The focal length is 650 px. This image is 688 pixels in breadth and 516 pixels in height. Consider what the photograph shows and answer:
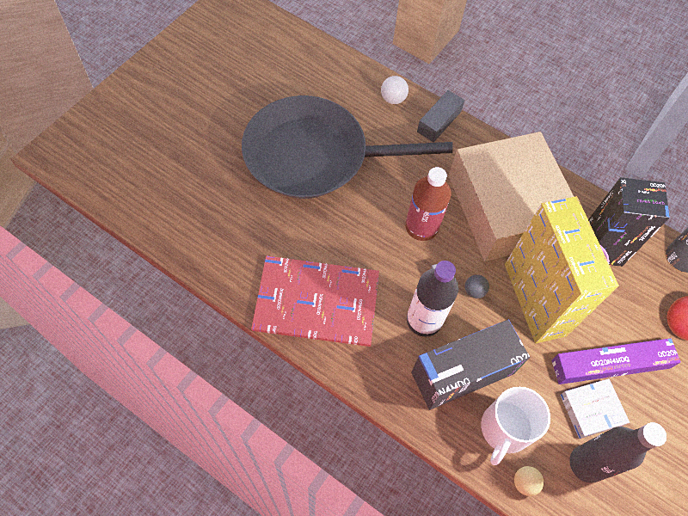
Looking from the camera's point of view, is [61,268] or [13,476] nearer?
[13,476]

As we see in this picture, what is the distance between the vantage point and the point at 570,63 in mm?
2706

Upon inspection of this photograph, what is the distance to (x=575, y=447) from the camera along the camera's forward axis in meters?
1.07

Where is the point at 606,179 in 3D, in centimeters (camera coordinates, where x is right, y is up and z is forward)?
(98.8, 29.6, 245.1)

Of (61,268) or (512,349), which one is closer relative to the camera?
(512,349)

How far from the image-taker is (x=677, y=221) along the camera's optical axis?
2.38 meters

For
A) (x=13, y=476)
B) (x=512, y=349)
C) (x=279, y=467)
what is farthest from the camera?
(x=13, y=476)

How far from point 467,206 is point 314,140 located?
33.5 cm

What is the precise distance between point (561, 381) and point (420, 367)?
253 mm

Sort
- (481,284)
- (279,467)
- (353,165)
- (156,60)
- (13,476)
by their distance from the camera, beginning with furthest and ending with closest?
(13,476), (156,60), (353,165), (481,284), (279,467)

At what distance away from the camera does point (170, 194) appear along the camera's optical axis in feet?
4.09

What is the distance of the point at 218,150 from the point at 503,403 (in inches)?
28.46

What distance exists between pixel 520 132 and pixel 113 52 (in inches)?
65.18

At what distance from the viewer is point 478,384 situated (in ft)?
3.48

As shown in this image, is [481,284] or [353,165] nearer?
[481,284]

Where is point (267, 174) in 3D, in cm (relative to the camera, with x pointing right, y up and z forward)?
(-15.0, 16.4, 127.4)

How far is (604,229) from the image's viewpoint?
3.717 ft

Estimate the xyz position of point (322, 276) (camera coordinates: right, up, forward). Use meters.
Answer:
(-0.039, -0.033, 1.173)

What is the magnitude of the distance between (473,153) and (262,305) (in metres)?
0.48

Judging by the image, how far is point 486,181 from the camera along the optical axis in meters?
1.19

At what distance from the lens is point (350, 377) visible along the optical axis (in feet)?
3.62

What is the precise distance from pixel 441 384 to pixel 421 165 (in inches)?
19.00

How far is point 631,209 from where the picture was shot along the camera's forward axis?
1.06 meters
